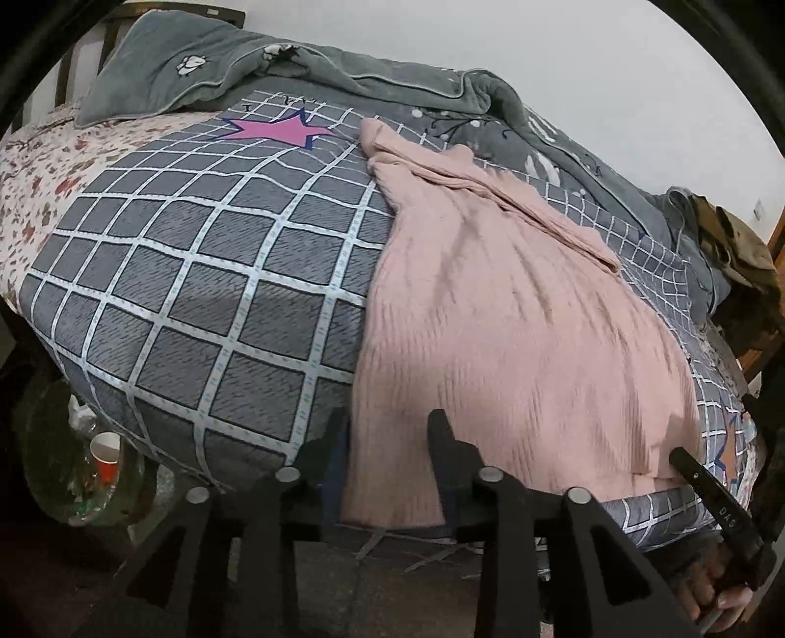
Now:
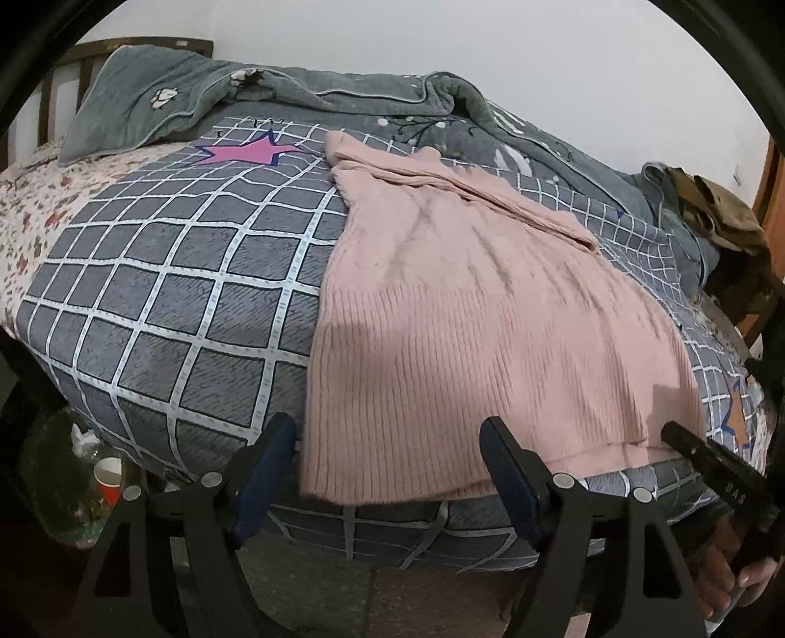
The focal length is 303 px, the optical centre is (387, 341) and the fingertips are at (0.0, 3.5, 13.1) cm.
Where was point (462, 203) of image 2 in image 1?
[501, 214]
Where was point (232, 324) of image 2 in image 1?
[267, 328]
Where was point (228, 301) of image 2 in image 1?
[264, 301]
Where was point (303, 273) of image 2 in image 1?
[347, 279]
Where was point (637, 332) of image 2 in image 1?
[652, 365]
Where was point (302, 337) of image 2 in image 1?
[346, 352]
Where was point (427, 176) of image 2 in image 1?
[466, 180]
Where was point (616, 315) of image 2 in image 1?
[637, 348]
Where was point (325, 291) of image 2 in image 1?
[373, 305]
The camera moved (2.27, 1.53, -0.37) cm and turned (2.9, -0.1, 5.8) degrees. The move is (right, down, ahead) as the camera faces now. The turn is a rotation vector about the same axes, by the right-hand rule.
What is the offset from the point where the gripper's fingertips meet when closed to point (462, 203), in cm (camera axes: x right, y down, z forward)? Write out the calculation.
In image 1: (501, 214)
Lens distortion: too large to triangulate
Depth: about 25.9 cm
Right of the camera: about 7.1 cm
Down from the camera: about -13.0 cm
Offset = (right, down, depth) - fingertips = (7.1, -13.0, 25.9) - (0.0, 3.5, 13.1) = (7.1, -16.5, 12.8) cm
Would the fingertips close on that exact spot? no
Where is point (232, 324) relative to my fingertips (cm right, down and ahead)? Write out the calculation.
In image 1: (267, 328)
Lens distortion: too large to triangulate
Depth: about 13.8 cm
Right of the camera: about -7.8 cm
Down from the camera: about -0.9 cm
Offset = (right, down, depth) - fingertips = (-7.8, -0.9, 13.8) - (0.0, 3.5, 13.1) = (-7.8, -4.4, 0.7) cm
Would the fingertips close on that exact spot? no
